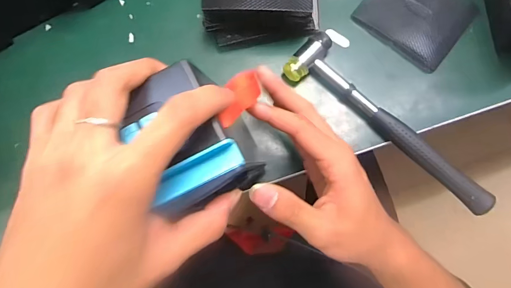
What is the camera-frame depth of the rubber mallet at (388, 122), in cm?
34.5
